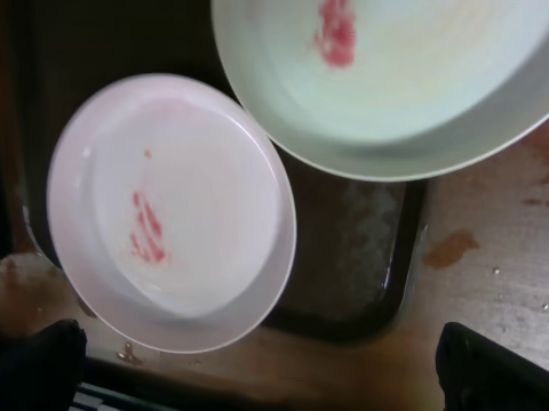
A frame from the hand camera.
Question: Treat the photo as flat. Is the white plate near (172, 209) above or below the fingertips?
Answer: above

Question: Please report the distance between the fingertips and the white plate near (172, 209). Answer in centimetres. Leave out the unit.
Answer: 19.4

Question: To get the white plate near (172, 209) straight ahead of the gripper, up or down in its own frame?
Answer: down

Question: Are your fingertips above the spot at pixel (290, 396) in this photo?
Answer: yes

